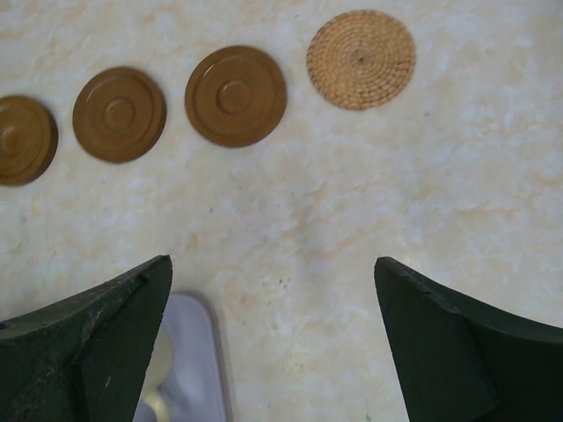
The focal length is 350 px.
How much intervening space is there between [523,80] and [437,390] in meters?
0.348

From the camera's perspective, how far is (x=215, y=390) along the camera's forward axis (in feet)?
1.101

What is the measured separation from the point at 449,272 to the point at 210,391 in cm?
25.6

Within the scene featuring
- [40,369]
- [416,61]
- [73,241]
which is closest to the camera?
[40,369]

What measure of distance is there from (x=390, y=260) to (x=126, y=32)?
1.368ft

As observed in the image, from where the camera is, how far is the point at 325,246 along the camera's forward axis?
13.24 inches

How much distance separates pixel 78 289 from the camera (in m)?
0.372

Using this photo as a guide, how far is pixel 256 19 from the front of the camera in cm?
37.5

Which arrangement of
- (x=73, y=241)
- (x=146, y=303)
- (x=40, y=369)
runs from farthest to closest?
(x=73, y=241), (x=146, y=303), (x=40, y=369)

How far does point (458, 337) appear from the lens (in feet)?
0.262

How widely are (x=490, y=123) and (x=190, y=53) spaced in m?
0.320

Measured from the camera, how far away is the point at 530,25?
0.329 metres

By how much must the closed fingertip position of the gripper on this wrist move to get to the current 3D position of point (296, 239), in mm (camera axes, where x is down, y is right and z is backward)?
(5, 19, -192)

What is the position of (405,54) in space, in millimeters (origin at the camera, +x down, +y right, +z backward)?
(-158, 124, -340)

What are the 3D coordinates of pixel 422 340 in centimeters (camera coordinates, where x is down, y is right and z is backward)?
(3.7, 4.1, -9.9)

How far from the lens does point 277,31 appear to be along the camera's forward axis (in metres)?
0.369

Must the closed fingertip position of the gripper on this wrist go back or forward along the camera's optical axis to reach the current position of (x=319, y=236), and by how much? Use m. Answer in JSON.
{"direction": "forward", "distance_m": 0.189}

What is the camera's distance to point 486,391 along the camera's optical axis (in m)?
0.070

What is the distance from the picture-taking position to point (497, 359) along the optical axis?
0.218 feet

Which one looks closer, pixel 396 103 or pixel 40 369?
pixel 40 369

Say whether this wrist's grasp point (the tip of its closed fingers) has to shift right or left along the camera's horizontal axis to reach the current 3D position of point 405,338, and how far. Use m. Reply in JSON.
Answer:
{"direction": "right", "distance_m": 0.044}

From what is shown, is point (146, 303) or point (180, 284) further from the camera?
point (180, 284)

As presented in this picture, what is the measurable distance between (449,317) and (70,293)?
0.401 metres

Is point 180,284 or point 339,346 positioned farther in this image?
point 180,284

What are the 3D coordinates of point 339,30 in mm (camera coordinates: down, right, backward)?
(-190, 60, -354)

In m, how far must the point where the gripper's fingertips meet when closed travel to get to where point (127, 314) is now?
0.063

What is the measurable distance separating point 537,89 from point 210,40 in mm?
335
